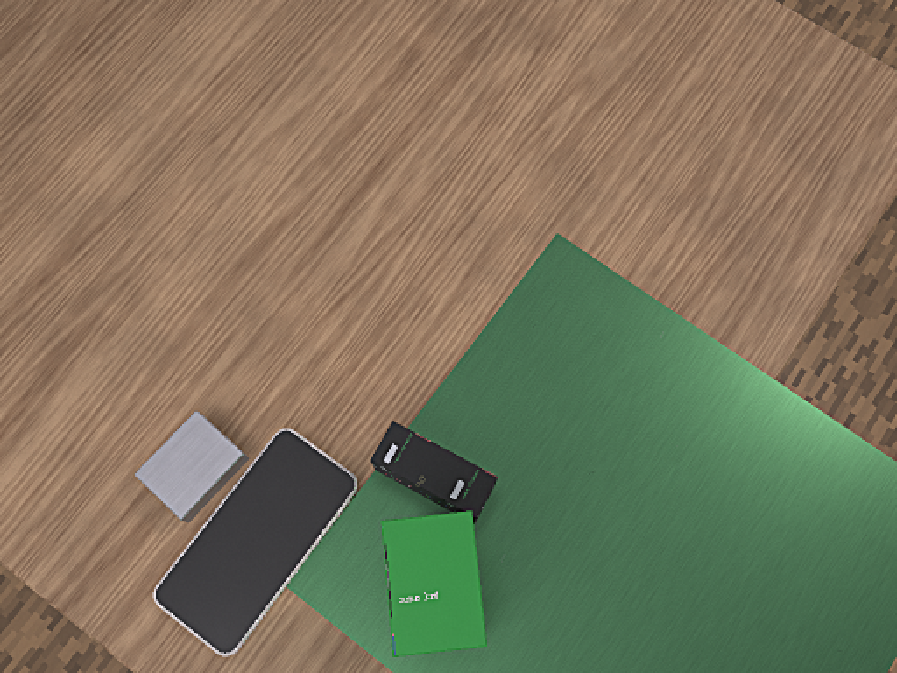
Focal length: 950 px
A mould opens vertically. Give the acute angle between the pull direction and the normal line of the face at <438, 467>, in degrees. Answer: 0°
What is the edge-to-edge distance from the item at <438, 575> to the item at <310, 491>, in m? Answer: 0.04 meters
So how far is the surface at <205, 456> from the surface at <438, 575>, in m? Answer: 0.23 meters
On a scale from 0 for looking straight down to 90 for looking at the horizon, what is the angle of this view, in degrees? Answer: 16°
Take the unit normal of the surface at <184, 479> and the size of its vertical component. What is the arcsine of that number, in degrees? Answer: 90°
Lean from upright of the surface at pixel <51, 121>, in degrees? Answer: 90°
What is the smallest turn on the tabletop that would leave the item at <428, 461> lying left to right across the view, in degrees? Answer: 28°
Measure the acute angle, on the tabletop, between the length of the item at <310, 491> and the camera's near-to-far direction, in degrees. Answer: 37°
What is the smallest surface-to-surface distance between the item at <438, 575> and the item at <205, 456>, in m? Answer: 0.12 meters
